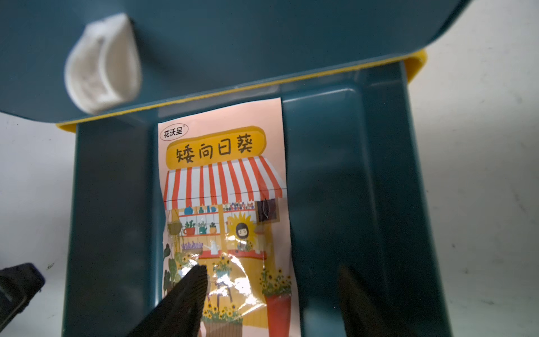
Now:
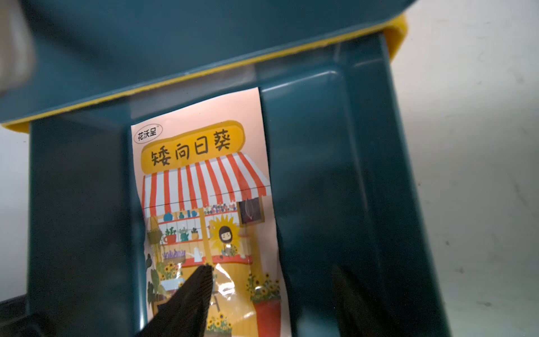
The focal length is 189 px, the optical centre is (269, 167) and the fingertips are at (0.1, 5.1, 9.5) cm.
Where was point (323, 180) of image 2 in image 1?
[335, 184]
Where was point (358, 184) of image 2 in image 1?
[369, 189]
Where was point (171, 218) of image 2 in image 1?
[191, 211]
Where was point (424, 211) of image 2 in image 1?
[431, 215]
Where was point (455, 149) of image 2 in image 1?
[461, 160]
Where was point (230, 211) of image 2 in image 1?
[248, 209]
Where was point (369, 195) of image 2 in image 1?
[377, 200]
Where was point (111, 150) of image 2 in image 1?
[139, 146]
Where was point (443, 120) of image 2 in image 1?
[450, 134]
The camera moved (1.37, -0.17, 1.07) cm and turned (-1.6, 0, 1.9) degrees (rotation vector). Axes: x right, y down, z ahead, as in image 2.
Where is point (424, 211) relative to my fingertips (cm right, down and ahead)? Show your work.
In image 1: (431, 215)
Lens distortion: small
Without the rotation = (431, 215) rotated by (1.6, 0, -1.9) degrees = (431, 204)
Parallax in x = 431 − 424 = 7 px, too small to triangulate
Estimated depth ≈ 11.3 cm
Right of the camera = (x − centre x) × depth / focal length = (424 − 269) × 11.3 / 189 = 9.3 cm
Down from the camera = (y − centre y) × depth / focal length = (211 − 167) × 11.3 / 189 = 2.6 cm
From the fingertips = (right, down, depth) − fingertips = (9.3, 2.6, 11.3) − (0.1, 5.1, 9.5) = (9.2, -2.5, 1.8) cm
Would the fingertips close on that exact spot? no
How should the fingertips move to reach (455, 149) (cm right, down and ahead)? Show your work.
In image 1: (461, 160)
Lens distortion: small
Without the rotation = (461, 160) rotated by (1.6, 0, -1.9) degrees = (461, 148)
Parallax in x = 461 − 455 = 6 px, too small to triangulate
Estimated depth ≈ 11.3 cm
Right of the camera = (x − centre x) × depth / focal length = (455 − 269) × 11.3 / 189 = 11.1 cm
Down from the camera = (y − centre y) × depth / focal length = (149 − 167) × 11.3 / 189 = -1.1 cm
From the fingertips = (right, down, depth) − fingertips = (11.1, -1.1, 11.3) − (0.1, 5.1, 9.5) = (11.0, -6.2, 1.8) cm
Would the fingertips close on that exact spot? no
